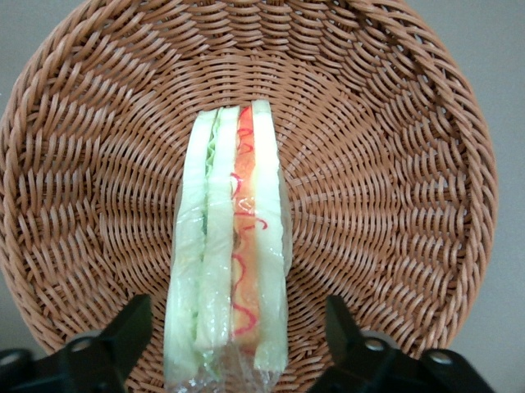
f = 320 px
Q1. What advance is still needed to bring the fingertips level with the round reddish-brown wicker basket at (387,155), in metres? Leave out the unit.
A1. 0.069

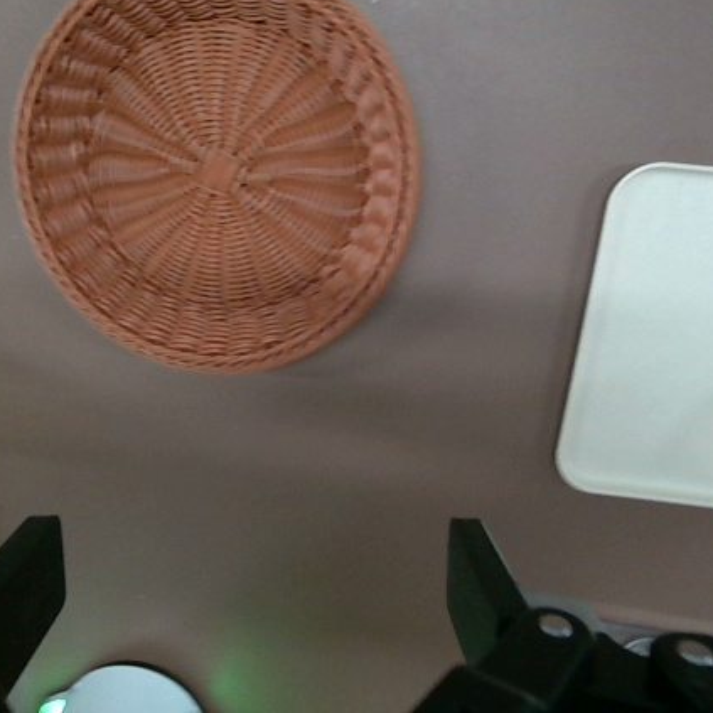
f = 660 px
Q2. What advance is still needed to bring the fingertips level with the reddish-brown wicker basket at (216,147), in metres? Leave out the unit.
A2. 0.353

